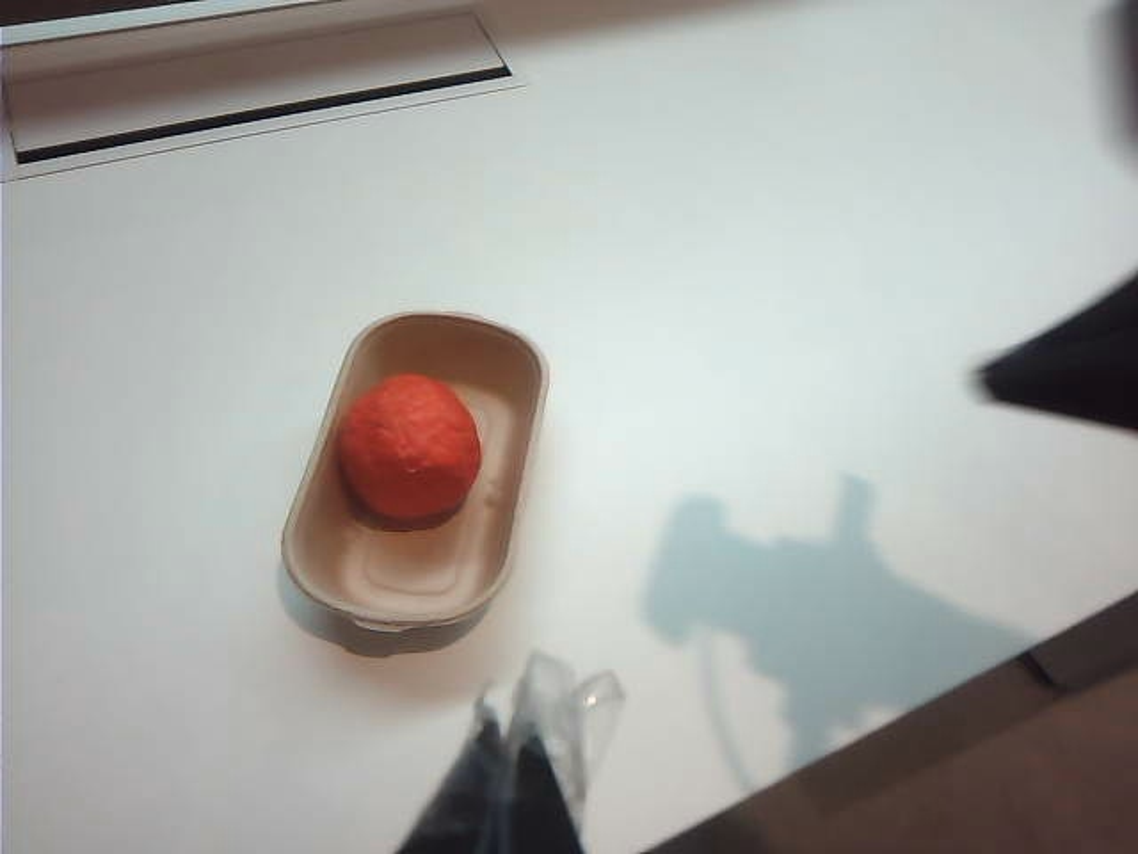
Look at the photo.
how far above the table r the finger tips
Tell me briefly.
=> The drop is 0.322 m.
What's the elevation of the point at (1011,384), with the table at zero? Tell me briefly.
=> It's 0.232 m up.
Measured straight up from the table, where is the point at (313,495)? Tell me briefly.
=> Its height is 0.045 m.
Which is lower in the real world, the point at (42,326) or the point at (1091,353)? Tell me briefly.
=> The point at (42,326) is lower.
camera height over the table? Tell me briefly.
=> The camera is at 0.422 m.
